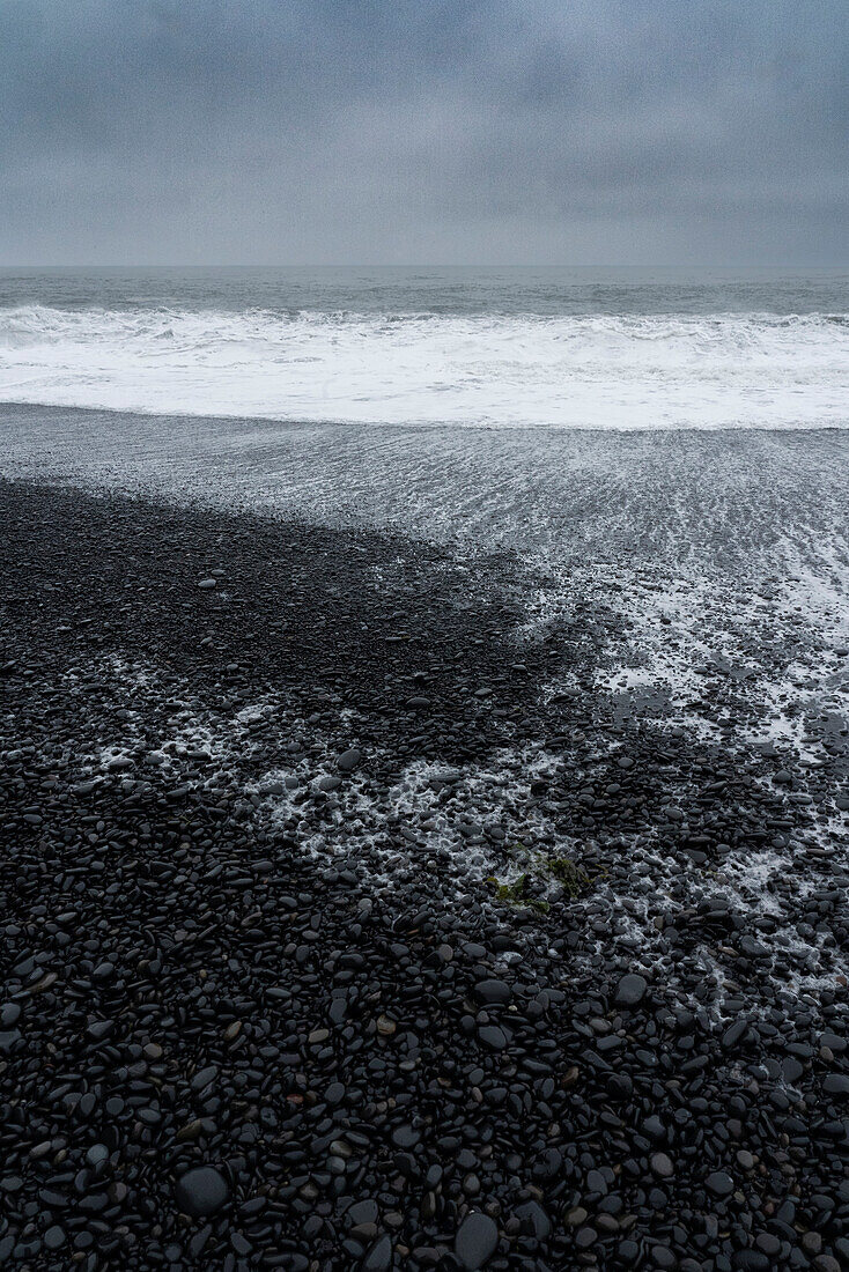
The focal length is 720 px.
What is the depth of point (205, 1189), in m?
2.195
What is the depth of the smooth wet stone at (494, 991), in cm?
286.9
